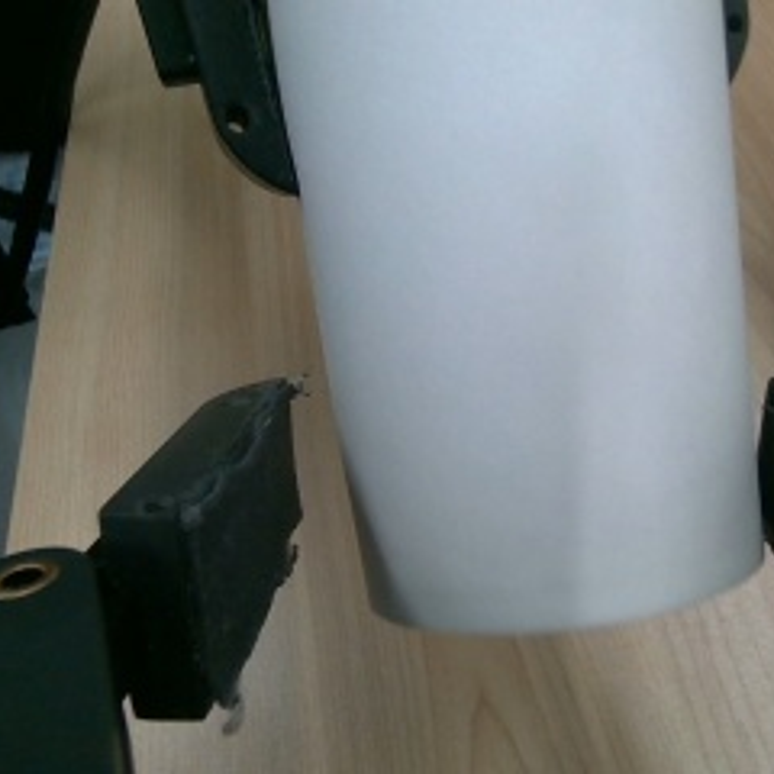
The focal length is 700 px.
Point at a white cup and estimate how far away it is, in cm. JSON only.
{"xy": [507, 124], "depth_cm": 6.9}
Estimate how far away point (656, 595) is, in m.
0.093
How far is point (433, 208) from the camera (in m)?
0.080
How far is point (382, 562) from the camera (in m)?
0.100
